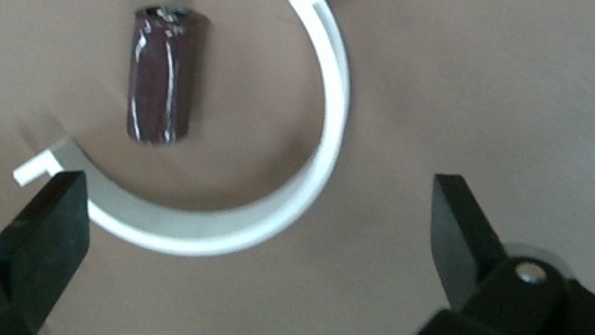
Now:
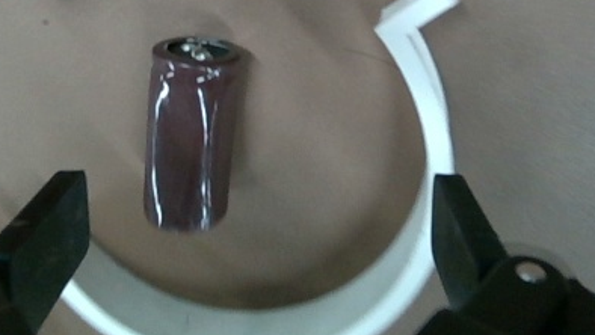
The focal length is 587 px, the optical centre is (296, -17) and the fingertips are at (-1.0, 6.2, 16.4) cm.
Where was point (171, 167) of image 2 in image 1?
[146, 99]
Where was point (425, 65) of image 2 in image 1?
[326, 26]
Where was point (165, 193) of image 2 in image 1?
[142, 117]
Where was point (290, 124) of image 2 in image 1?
[235, 70]
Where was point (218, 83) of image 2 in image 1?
[181, 38]
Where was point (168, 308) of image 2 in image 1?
[144, 208]
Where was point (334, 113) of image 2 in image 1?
[266, 63]
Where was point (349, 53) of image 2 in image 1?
[278, 19]
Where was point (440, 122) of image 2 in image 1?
[334, 66]
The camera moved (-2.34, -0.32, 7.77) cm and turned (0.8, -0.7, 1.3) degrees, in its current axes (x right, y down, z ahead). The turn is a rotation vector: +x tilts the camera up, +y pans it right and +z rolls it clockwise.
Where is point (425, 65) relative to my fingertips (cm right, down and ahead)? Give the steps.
In image 1: (326, 26)
Lens distortion: small
Without the rotation = (326, 26) rotated by (-0.8, 0.7, -1.3) degrees = (334, 34)
Shift in x = 334 - 425 = -91 px
Pixels from centre = 334 - 296 = 38 px
Depth = (focal length * move right - pixels from centre * move ahead) / shift = (587 * (-2.34) - 38 * 7.77) / (-91) = (-1373.58 - 295.26) / (-91) = -1668.84 / (-91) = 18.3 cm
Right of the camera = (x - centre x) * depth / focal length = (425 - 296) * 18.3 / 587 = 4.0 cm
Down from the camera = (y - centre y) * depth / focal length = (65 - (-17)) * 18.3 / 587 = 2.6 cm
Offset = (right, down, depth) - fingertips = (4.0, 2.6, 18.3) - (-1.0, 6.2, 16.4) = (5.0, -3.6, 1.9) cm
If I closed now, would that point be between the fingertips? no
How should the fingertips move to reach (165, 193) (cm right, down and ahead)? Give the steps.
In image 1: (142, 117)
Lens distortion: small
Without the rotation = (142, 117) rotated by (-0.8, 0.7, -1.3) degrees = (152, 129)
Shift in y = 129 - 193 = -64 px
Pixels from centre = 129 - (-17) = 146 px
Depth = (focal length * move down - pixels from centre * move ahead) / shift = (587 * (-0.32) - 146 * 7.77) / (-64) = (-187.84 - 1134.42) / (-64) = -1322.26 / (-64) = 20.7 cm
Right of the camera = (x - centre x) * depth / focal length = (165 - 296) * 20.7 / 587 = -4.6 cm
Down from the camera = (y - centre y) * depth / focal length = (193 - (-17)) * 20.7 / 587 = 7.4 cm
Offset = (right, down, depth) - fingertips = (-4.6, 7.4, 20.7) - (-1.0, 6.2, 16.4) = (-3.6, 1.2, 4.3) cm
If I closed now, would that point be between the fingertips? no
